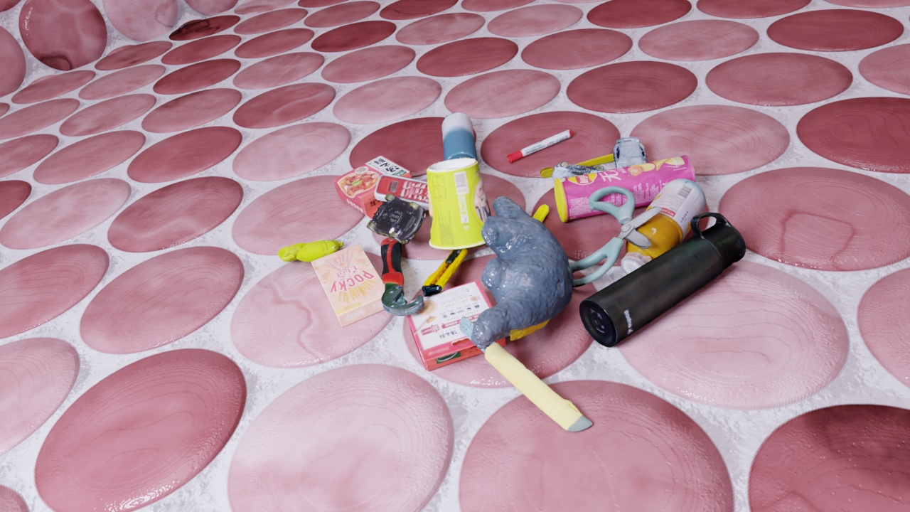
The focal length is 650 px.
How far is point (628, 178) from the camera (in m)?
1.004
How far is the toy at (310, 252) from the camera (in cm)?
108.1
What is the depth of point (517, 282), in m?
0.835
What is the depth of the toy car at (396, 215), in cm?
107.0
